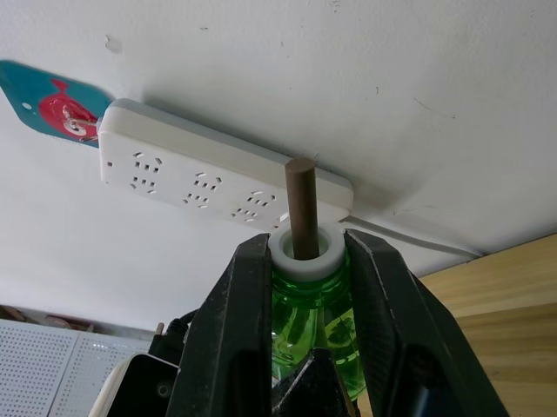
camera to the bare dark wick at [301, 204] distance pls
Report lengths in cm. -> 8.3 centimetres
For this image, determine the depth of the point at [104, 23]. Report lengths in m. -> 0.189 metres
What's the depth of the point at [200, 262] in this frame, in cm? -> 45.7 centimetres
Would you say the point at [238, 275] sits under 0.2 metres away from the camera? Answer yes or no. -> yes
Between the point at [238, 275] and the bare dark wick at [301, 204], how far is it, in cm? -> 2.3 centimetres
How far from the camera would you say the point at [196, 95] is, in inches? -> 8.7 inches
